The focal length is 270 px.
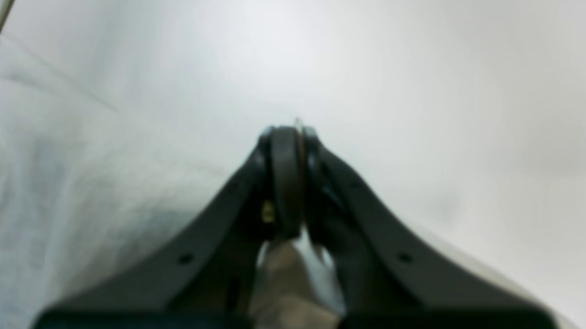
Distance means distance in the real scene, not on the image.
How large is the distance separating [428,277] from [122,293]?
5.9 centimetres

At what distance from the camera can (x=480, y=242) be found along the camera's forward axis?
0.407 ft

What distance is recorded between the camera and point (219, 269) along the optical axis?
0.06 meters

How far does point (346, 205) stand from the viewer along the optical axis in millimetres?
77

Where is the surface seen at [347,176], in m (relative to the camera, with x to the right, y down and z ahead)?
(0.018, 0.004, 0.087)

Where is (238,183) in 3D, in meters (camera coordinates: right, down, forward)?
(-0.017, 0.006, 0.087)

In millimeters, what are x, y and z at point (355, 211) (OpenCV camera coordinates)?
(17, 13, 73)

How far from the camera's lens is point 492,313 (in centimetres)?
3.9

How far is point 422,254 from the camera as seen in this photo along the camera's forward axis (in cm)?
6.0

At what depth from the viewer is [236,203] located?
78mm

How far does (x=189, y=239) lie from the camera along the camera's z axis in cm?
6.6

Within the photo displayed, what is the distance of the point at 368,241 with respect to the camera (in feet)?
0.21

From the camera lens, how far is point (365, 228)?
0.07 metres
